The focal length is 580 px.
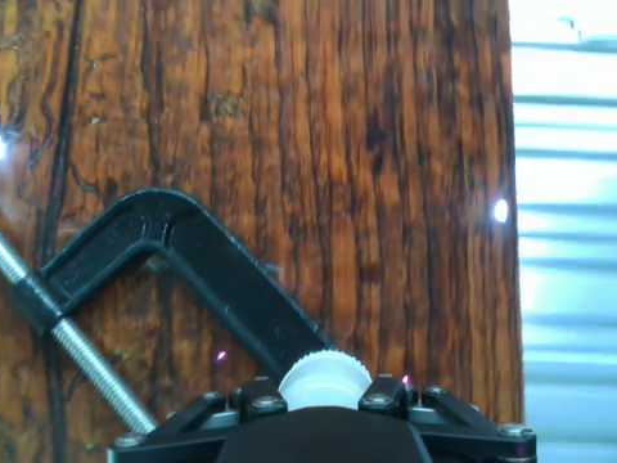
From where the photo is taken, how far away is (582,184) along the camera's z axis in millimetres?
417

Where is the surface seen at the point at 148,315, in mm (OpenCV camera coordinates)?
(-111, 58, 410)

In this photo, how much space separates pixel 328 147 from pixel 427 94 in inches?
3.24

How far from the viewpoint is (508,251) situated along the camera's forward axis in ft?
1.35

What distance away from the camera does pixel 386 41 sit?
422mm

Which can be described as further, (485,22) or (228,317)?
(485,22)

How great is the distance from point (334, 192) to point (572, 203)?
6.84 inches

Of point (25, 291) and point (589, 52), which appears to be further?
point (589, 52)

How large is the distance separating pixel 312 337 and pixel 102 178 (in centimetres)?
18.6

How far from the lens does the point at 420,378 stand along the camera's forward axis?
406 millimetres

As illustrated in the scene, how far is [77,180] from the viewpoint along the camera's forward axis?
417 mm

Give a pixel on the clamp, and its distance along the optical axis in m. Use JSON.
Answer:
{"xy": [183, 257], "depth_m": 0.401}

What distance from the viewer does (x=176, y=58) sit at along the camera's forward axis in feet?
1.39

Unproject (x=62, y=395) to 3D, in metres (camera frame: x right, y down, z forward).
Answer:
(-0.167, 0.112, 0.407)

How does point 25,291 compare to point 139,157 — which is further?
point 139,157

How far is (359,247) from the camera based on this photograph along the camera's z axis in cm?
41.3

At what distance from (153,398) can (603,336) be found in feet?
1.05

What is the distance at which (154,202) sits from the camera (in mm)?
403
